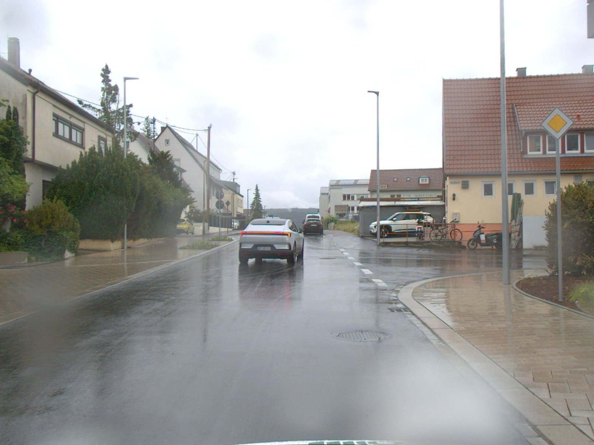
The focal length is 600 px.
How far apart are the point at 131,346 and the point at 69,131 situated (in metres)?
27.1

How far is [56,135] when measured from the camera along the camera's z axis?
29853 mm

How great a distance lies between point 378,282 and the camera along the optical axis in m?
15.2

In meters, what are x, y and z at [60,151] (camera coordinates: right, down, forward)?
(-11.65, -3.33, 30.12)

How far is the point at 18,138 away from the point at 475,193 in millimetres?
22099

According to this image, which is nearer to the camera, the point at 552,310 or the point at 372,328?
the point at 372,328

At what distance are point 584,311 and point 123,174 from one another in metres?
23.0

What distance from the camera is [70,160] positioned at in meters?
31.5

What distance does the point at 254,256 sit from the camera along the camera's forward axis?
20.6 metres

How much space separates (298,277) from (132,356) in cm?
1382

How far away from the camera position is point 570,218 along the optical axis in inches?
549

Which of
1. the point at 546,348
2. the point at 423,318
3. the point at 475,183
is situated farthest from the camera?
the point at 475,183

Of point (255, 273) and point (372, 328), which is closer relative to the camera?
point (372, 328)

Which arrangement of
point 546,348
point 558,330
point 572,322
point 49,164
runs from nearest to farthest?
point 546,348, point 558,330, point 572,322, point 49,164

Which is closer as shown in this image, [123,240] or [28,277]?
[28,277]

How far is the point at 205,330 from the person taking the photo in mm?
8427

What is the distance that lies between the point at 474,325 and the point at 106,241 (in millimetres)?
22439

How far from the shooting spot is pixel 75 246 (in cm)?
2316

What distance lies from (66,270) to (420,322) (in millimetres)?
17095

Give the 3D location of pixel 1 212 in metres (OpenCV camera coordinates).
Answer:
(-10.79, -0.36, 22.46)

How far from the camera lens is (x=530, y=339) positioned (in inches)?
288

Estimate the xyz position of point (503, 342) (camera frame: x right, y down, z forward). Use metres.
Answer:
(2.53, 1.40, 7.23)

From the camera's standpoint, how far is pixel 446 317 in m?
9.37
